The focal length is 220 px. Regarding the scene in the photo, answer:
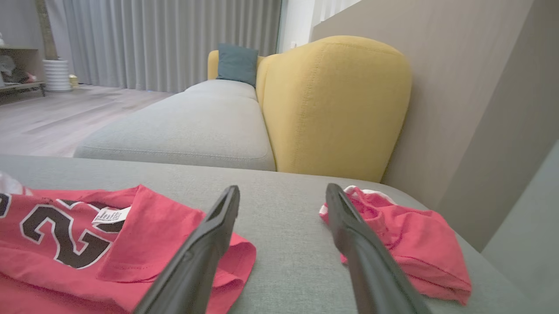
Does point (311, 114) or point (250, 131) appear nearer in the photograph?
point (311, 114)

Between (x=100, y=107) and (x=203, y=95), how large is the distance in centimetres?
161.6

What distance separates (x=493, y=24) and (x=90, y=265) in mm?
712

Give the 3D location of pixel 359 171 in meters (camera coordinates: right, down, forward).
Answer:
(0.223, -0.010, 0.603)

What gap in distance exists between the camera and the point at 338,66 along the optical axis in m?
0.489

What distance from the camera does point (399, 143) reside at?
1.969 feet

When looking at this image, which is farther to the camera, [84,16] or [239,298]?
[84,16]

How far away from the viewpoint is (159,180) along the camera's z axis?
35.7cm

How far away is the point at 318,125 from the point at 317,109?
3.9cm

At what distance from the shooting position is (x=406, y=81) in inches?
20.45

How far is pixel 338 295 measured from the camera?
216 millimetres

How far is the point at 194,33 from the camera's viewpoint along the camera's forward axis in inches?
120.82

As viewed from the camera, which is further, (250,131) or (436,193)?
(250,131)

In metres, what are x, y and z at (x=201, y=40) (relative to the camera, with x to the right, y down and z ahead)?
(-1.157, -1.984, 3.118)

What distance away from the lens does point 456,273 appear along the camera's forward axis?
219mm

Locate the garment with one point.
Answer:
(101, 240)

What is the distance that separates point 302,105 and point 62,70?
3.482 m

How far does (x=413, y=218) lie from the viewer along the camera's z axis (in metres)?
0.274

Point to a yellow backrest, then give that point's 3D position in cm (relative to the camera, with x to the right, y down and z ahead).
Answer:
[336,104], at (13.8, -16.9, 51.8)
